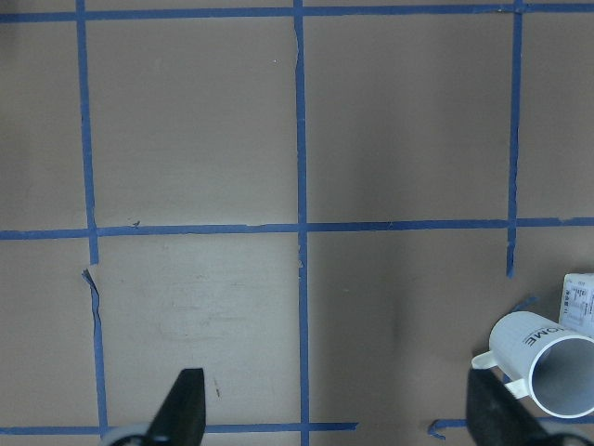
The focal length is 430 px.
pixel column 34, row 391 distance from lens: 512 millimetres
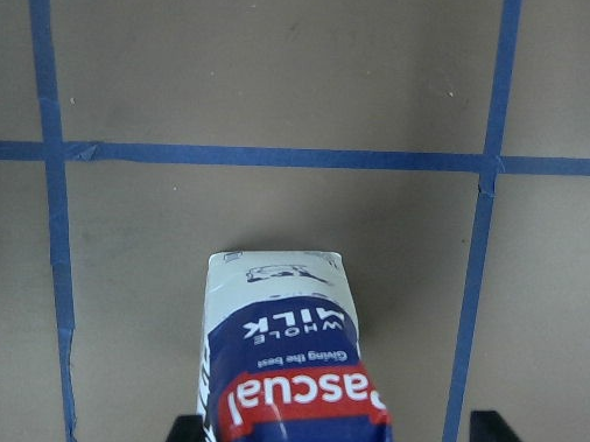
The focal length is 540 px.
pixel column 379, row 23 distance from lens: 282 millimetres
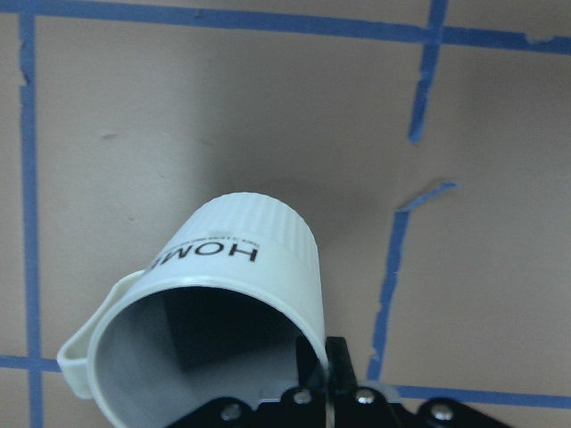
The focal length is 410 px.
pixel column 416, row 240 distance from lens: 268 millimetres
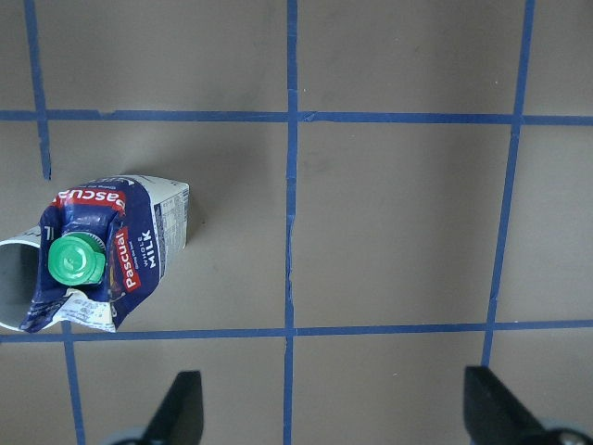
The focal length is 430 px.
pixel column 554, row 333 distance from lens: 522 millimetres
